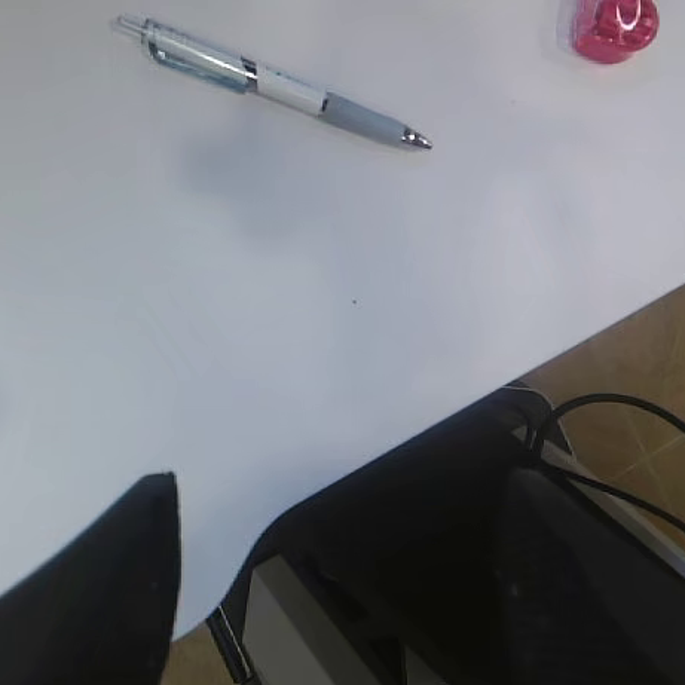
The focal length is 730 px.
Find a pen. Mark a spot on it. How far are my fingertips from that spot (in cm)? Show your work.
Where the fingertips would meet: pixel (342, 525), depth ≈ 12.0 cm
Pen: pixel (176, 51), depth ≈ 32.2 cm
Forward = object depth - fingertip depth = 32.2 - 12.0 = 20.2 cm
Right of the fingertips ≈ -6.9 cm
Down from the fingertips ≈ -15.5 cm
Distance = sqrt(forward^2 + right^2 + down^2) = sqrt(20.2^2 + (-6.9)^2 + (-15.5)^2) = 26.4 cm
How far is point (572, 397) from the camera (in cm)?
124.6
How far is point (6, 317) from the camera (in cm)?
30.5
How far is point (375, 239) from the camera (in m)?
0.345
